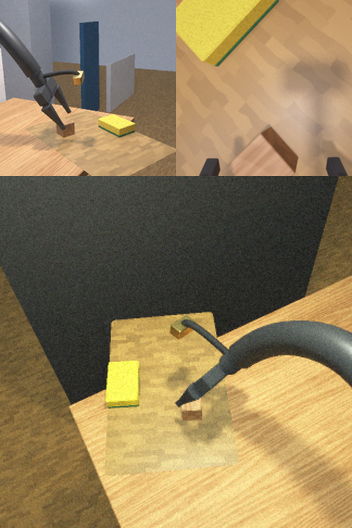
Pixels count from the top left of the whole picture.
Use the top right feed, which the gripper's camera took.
The hand is nearer to either the sponge at (x=217, y=25) or the block at (x=265, y=157), and that one is the block.
